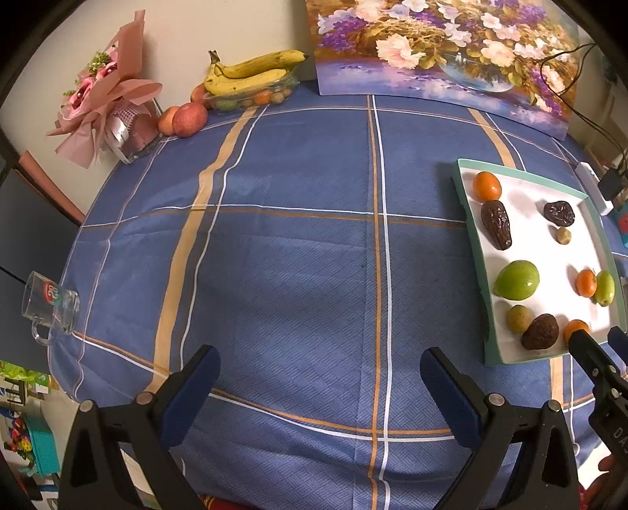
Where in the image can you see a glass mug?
(49,304)

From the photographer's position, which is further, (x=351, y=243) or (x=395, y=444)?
(x=351, y=243)

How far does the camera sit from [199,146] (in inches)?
13.63

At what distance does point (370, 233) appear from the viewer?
234mm

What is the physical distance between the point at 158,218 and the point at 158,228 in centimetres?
1.8

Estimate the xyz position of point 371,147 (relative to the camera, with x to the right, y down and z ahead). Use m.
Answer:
(0.071, -0.169, 0.280)

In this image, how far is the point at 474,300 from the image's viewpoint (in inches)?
7.62

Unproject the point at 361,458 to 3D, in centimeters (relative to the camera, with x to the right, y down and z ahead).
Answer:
(3.6, 14.9, 15.3)

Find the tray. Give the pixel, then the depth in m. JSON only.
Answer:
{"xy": [471, 220], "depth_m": 0.198}

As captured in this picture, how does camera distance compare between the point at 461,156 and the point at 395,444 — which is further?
the point at 461,156

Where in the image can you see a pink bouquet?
(102, 94)

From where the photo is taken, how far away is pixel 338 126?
306mm

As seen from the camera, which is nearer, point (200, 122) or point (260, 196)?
point (260, 196)

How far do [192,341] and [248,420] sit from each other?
96 millimetres

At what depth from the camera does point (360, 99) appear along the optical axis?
13.36 inches

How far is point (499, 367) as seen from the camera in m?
0.164

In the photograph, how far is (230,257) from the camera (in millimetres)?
244

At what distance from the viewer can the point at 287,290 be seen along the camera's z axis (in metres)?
0.222

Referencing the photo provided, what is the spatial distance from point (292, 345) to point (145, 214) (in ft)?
1.023

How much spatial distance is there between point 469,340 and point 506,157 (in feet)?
0.942
